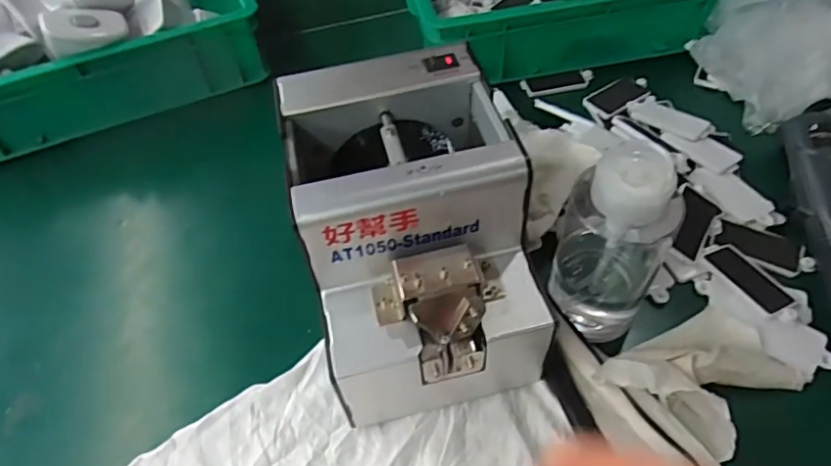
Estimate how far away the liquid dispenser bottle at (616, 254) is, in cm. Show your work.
Edge pixels: (657, 148), (570, 323)
True span ≈ 11.8 cm
Span in pixels = √((657 - 570)² + (323 - 148)²) = 195 px
Focal length ≈ 550 px
Depth = focal length × true span / span in pixels = 550 × 11.8 / 195 = 33.3 cm
